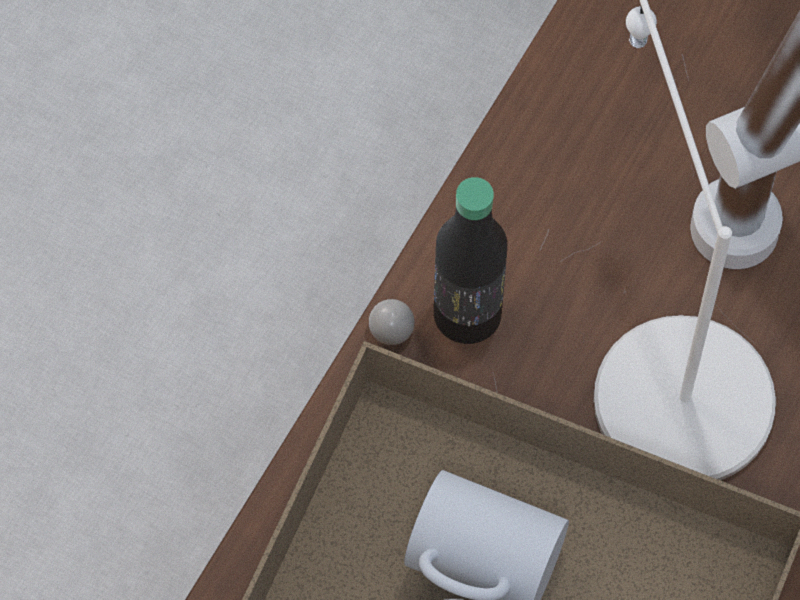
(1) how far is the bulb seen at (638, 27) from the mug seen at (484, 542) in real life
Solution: 44 centimetres.
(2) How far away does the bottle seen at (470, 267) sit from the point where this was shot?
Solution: 238 centimetres.
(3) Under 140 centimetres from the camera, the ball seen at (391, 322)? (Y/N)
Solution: N.
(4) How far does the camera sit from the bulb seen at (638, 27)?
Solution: 221 centimetres.
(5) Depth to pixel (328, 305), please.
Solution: 348 centimetres.
